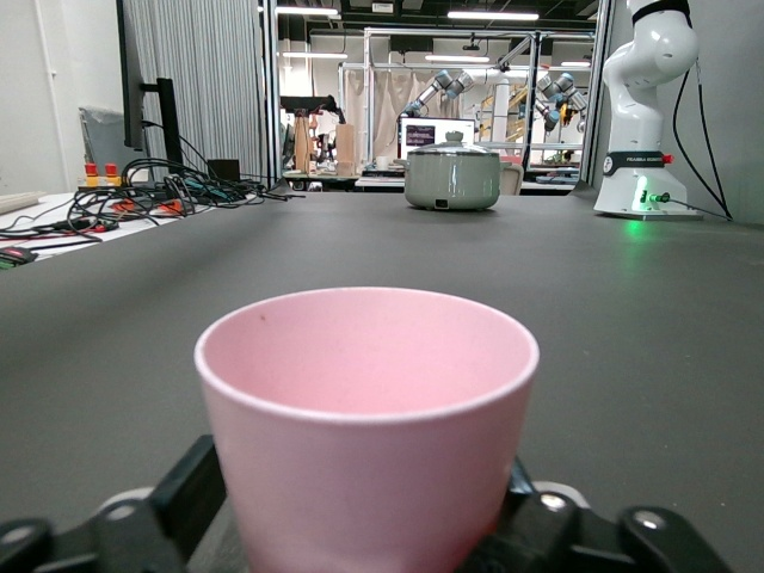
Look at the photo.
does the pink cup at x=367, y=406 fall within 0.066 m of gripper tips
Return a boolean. True
